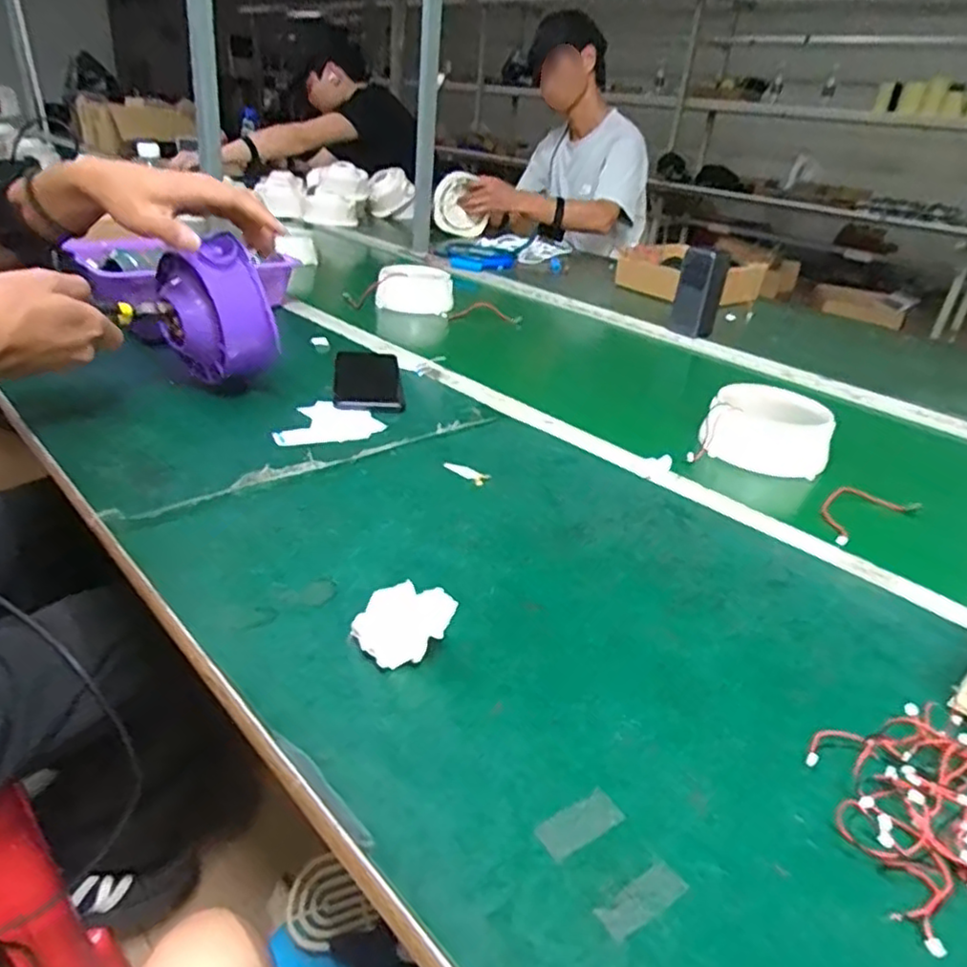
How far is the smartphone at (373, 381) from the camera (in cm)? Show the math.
Edge pixels: (333, 383), (401, 383)
Physical size across the line of sight: about 7.7 cm
Apparent size = 401 - 333 = 68 px
Focal length: about 670 px
Distance = focal length * physical size / apparent size = 670 * 7.7 / 68 = 75.9 cm
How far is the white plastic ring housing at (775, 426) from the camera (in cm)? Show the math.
Edge pixels: (704, 418), (830, 450)
Physical size across the line of sight: about 13.2 cm
Apparent size = sqrt((830 - 704)^2 + (450 - 418)^2) = 130 px
Distance = focal length * physical size / apparent size = 670 * 13.2 / 130 = 68.0 cm
